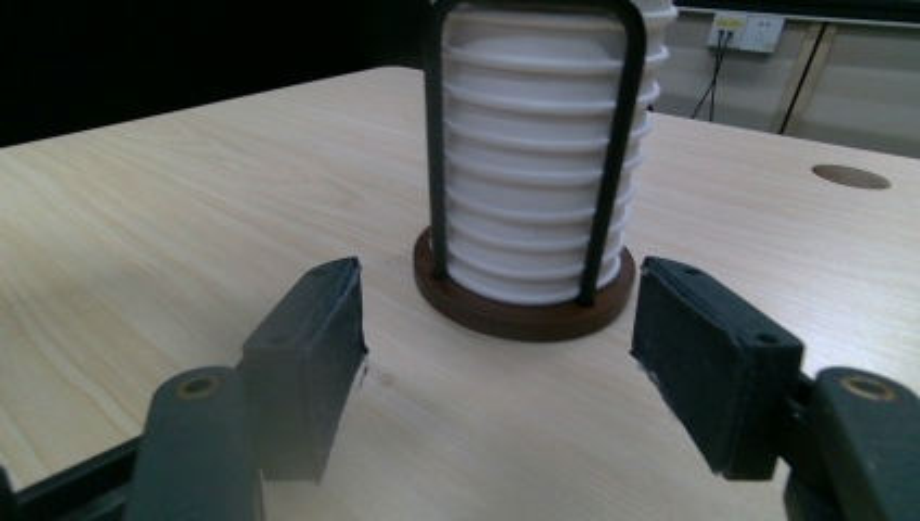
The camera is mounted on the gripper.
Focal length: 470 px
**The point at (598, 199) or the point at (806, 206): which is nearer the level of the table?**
the point at (806, 206)

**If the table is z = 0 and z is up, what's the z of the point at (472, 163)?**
6.9 cm

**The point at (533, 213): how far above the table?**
5.4 cm

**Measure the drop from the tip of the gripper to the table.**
6.7 cm

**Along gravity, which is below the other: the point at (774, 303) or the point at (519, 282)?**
the point at (774, 303)

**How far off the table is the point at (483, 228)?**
4.4 cm

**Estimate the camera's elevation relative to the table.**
13.3 cm

